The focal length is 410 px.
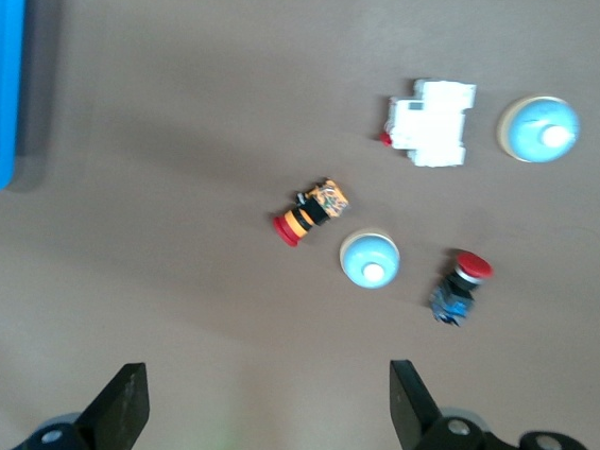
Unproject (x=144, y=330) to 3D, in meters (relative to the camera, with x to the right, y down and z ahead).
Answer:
(-0.196, 0.134, 0.518)

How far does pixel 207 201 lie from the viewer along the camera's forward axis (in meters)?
0.446

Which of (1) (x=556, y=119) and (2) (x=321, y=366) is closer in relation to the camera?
(1) (x=556, y=119)

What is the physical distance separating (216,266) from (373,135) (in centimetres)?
23.0

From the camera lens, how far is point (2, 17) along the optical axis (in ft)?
1.229

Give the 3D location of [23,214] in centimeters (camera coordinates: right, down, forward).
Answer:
(-31.4, -1.1, 45.9)

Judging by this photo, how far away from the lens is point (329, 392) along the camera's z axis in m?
0.549

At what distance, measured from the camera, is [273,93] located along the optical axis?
1.311 ft

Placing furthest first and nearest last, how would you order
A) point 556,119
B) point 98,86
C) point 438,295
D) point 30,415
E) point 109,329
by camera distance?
point 30,415
point 109,329
point 438,295
point 98,86
point 556,119

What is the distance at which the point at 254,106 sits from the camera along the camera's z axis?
0.405m

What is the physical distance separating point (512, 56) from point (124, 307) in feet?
1.654

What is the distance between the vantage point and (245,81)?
1.296 feet

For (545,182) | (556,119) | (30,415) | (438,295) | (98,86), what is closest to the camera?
(556,119)

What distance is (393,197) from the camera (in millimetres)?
439

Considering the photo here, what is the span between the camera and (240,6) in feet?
1.211

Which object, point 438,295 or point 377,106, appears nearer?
point 377,106

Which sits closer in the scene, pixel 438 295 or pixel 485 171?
pixel 485 171

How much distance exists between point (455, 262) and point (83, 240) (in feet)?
1.400

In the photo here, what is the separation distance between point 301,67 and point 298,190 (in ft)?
0.407

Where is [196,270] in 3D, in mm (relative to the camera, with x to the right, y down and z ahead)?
(-121, 53, 481)

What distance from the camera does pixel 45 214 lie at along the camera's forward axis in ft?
1.503

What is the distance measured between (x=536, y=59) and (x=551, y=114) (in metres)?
0.057

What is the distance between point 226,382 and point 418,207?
33.9 cm
